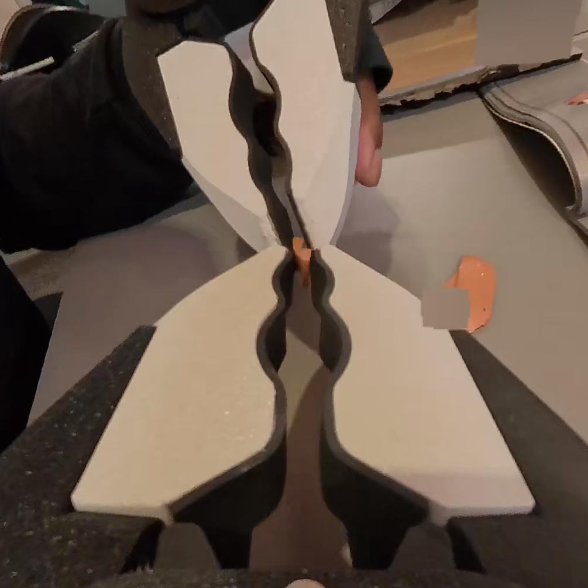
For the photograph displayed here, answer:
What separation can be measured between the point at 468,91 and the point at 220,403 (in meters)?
0.312

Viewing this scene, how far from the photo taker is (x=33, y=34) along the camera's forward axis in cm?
44.9

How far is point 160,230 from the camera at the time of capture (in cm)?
35.0

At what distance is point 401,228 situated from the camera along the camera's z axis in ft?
0.856

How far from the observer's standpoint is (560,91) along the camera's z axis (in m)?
0.259

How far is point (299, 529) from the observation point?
18.4cm

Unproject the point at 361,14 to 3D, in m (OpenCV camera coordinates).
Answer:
(0.022, -0.089, 0.147)

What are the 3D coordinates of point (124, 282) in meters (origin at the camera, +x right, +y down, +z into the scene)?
(-0.114, -0.009, 0.321)

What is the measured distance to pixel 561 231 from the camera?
0.223m

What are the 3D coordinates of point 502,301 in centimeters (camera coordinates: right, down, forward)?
(9.5, 0.3, 21.2)

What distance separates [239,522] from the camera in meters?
0.074

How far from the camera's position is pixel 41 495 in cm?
6.5

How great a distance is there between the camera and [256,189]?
15.0 centimetres
